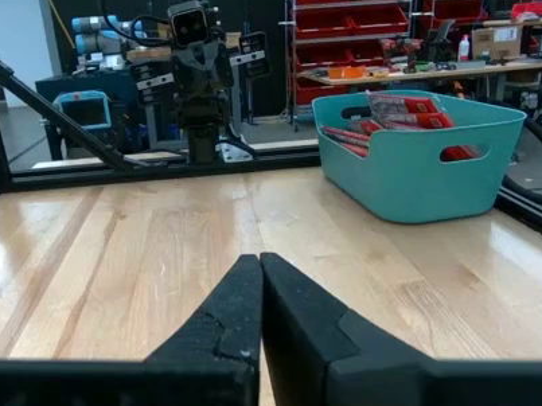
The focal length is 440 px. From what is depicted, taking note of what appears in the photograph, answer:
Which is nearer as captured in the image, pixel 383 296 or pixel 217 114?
pixel 383 296

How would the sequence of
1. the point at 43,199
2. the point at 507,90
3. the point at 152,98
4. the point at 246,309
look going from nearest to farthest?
the point at 246,309
the point at 152,98
the point at 43,199
the point at 507,90

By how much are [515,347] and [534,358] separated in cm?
1.3

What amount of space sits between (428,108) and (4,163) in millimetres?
661

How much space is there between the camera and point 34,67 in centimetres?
452.6

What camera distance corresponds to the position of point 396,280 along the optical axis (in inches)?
17.19

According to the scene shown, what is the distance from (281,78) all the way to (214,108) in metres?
3.764

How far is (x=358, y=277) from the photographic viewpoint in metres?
0.439

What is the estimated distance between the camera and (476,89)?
3.400 metres

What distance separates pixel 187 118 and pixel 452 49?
10.694 feet

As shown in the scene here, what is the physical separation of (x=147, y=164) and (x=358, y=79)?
2.506 metres

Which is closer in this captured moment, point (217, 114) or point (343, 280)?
point (343, 280)

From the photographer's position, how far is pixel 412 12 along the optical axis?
12.503 ft

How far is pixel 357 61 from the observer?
368.1 cm

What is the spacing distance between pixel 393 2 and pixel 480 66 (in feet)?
3.327

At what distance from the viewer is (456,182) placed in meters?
0.523

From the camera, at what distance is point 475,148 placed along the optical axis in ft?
1.730

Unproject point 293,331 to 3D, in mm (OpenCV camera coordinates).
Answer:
(4, 22, 74)

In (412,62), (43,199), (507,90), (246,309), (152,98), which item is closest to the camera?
(246,309)

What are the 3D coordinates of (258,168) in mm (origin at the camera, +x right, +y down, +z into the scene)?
(-23, -59, 754)

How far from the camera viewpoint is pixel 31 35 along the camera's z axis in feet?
14.589

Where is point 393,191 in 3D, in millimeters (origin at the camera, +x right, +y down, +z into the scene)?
(140, -13, 528)

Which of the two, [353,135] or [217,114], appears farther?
[217,114]
